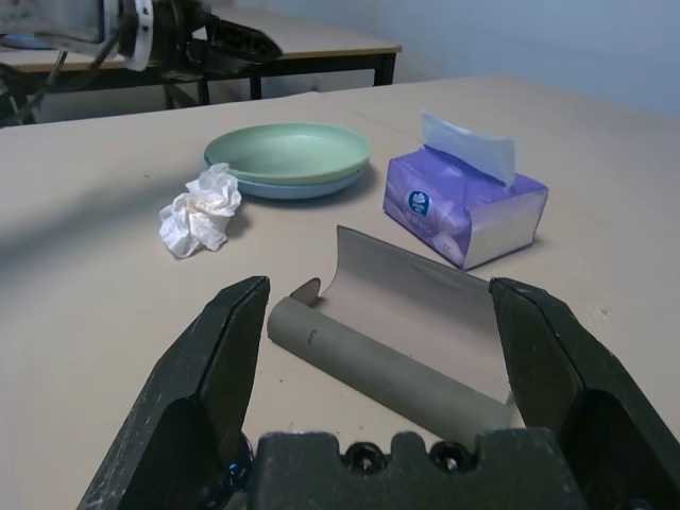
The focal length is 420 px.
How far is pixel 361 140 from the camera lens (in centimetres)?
50.8

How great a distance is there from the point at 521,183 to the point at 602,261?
11.6cm

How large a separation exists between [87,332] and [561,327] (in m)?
0.273

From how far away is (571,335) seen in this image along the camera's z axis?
0.088 meters

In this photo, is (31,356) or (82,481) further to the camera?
(31,356)

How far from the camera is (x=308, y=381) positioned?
247 mm

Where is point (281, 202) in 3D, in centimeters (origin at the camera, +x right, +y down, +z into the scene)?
(-5.8, -5.1, 43.3)

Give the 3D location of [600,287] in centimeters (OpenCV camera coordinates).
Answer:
(22.2, 3.1, 35.0)

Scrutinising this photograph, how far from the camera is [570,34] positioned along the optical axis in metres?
1.318

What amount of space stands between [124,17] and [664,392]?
0.456 metres

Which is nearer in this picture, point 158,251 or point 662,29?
point 158,251

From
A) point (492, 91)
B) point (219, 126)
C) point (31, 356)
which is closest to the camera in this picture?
point (31, 356)

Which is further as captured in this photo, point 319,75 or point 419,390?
point 319,75

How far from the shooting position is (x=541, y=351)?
3.61 inches

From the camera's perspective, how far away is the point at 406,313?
0.299m

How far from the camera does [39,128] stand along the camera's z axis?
0.552 metres

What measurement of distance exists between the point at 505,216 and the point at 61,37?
369 millimetres

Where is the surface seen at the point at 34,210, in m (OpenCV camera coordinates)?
(-0.277, -0.037, 0.378)

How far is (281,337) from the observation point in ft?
0.863

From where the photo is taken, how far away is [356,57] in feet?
4.372

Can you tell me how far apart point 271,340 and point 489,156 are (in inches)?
8.83

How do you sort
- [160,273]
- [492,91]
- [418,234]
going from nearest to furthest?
[160,273] < [418,234] < [492,91]

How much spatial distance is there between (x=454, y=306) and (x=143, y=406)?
23.5cm
